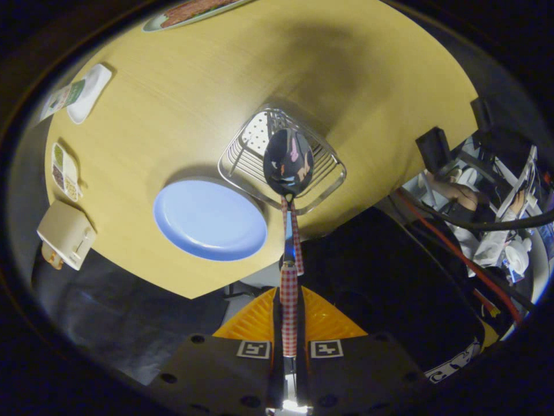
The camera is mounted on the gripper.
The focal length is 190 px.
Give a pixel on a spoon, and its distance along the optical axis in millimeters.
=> (x=288, y=161), 124mm
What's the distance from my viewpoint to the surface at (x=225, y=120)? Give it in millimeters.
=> 213mm
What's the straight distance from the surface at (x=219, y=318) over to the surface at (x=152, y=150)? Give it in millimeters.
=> 893mm
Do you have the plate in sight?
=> yep
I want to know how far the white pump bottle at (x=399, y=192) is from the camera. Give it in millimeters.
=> I'd need a view that shows the white pump bottle, and this one doesn't.
